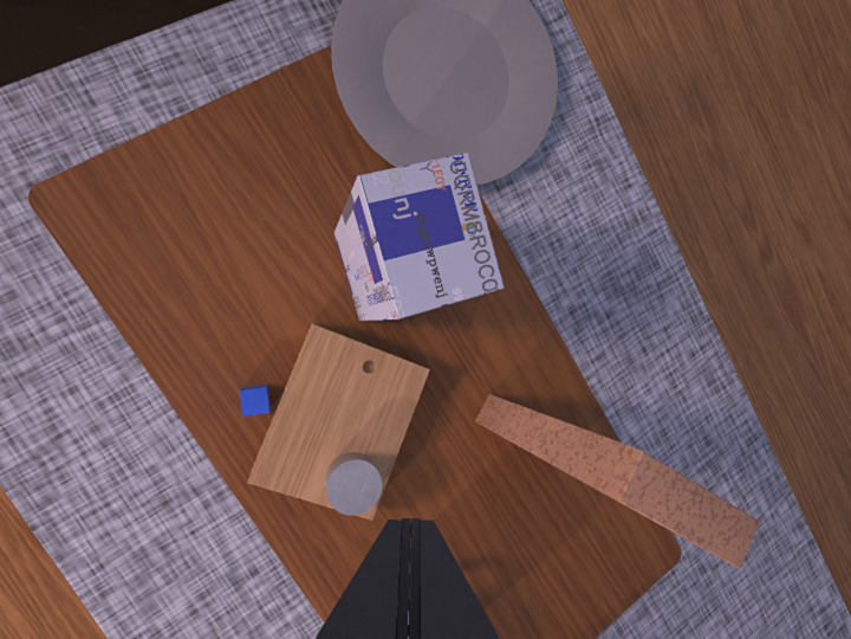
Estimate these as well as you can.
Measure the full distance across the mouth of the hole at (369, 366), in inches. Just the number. 0.4
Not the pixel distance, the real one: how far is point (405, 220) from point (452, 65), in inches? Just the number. 10.4
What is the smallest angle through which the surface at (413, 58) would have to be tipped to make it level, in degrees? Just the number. 0
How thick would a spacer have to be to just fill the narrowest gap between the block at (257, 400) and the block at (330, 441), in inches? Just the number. 0.2
